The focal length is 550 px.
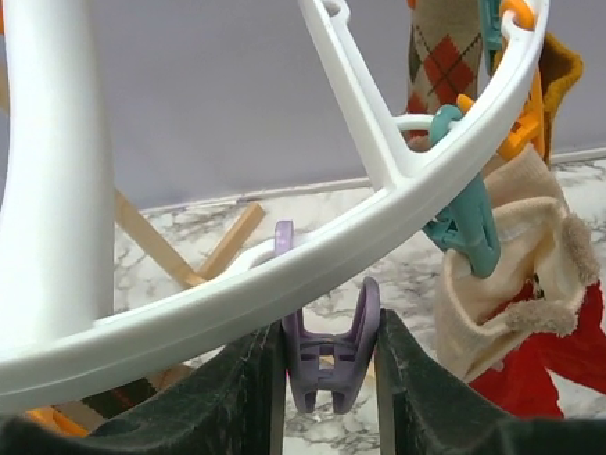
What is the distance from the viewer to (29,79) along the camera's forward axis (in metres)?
0.141

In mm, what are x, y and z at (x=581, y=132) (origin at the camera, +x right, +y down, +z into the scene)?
(326, -112, 613)

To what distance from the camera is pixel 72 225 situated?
0.412 feet

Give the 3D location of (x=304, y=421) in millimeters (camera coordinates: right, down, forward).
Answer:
(2, 197, 547)

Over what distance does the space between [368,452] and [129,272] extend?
0.440 metres

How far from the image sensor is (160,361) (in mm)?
105

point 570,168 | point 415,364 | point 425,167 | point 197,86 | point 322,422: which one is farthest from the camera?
point 197,86

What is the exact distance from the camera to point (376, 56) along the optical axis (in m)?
0.565

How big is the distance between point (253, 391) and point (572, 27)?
552 mm

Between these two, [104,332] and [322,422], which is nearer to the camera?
[104,332]

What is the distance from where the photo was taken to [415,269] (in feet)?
1.989

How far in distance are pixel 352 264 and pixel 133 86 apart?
0.621m

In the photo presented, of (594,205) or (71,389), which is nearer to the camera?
(71,389)

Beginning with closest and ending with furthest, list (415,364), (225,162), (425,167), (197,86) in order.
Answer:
(415,364) < (425,167) < (197,86) < (225,162)

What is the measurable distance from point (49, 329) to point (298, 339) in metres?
0.057

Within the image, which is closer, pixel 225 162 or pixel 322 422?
pixel 322 422

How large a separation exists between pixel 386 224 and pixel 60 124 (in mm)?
82

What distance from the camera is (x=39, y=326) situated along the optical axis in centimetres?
10.7

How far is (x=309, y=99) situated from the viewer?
0.637 m

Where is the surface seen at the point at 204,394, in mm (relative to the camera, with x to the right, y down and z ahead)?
(-16, 27, 88)

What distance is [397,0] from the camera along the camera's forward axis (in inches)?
20.16

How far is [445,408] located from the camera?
7.8 centimetres

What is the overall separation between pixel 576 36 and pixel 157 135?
51.1 cm
